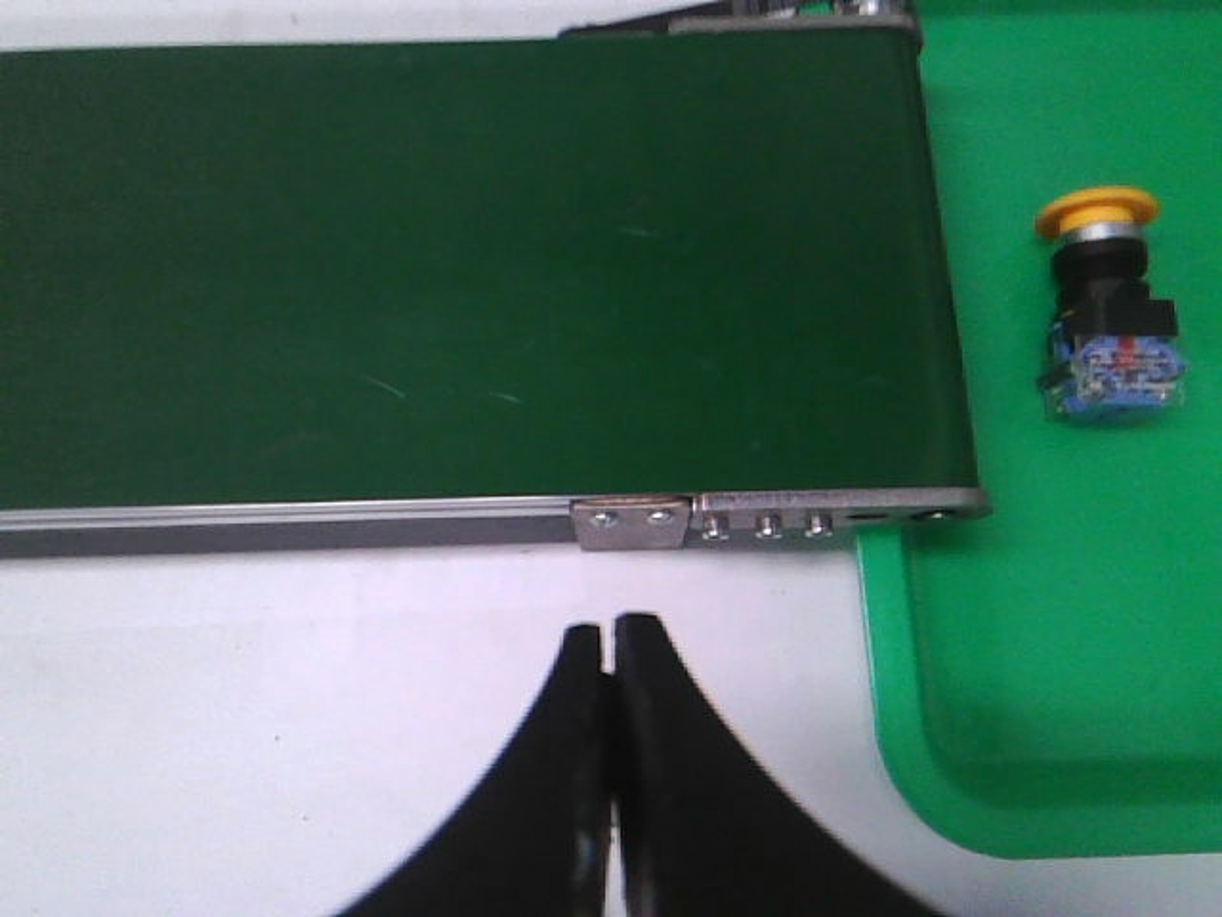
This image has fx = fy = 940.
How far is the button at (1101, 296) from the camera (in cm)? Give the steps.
True span ≈ 7.5 cm
Edges: (1087, 190), (1117, 416)
Apparent span = sqrt((1117 - 1087)^2 + (416 - 190)^2) = 228 px
Distance = focal length * true span / apparent span = 940 * 7.5 / 228 = 30.9 cm
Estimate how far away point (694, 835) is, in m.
0.070
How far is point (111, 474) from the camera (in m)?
0.256
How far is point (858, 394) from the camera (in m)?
0.262
